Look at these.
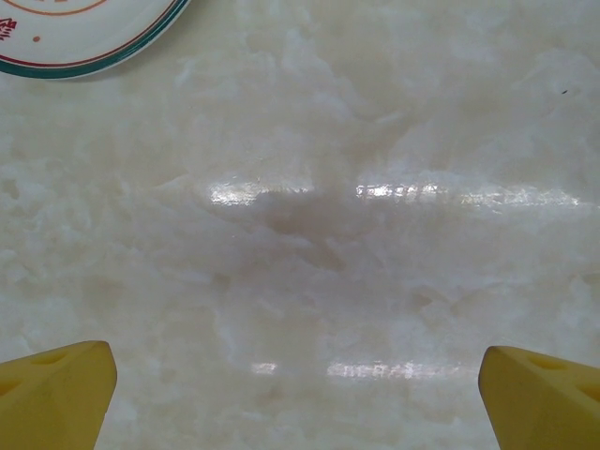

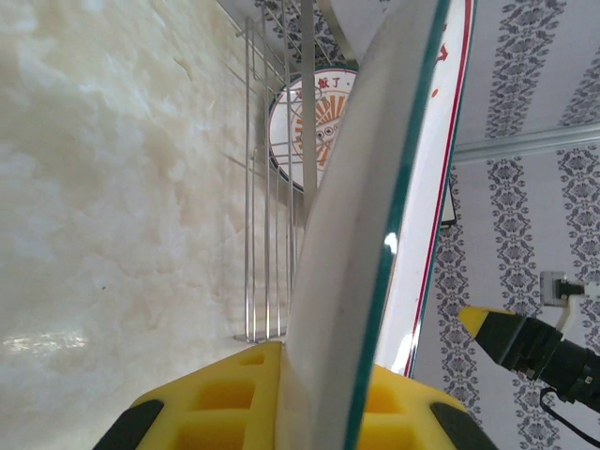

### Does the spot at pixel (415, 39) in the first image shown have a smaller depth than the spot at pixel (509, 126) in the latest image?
yes

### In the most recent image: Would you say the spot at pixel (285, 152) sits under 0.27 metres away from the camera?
no

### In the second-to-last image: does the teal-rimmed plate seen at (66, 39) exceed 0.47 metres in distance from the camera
no

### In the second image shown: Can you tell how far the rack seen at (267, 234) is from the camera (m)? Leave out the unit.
0.463

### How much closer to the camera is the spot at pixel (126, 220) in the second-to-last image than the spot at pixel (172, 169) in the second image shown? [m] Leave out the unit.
0.095

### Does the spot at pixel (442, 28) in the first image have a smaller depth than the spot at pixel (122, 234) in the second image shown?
yes

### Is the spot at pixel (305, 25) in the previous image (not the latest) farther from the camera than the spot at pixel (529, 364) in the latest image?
no

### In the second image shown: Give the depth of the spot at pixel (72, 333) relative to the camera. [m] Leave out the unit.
0.226

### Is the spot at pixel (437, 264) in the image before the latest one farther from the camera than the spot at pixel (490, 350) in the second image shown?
no

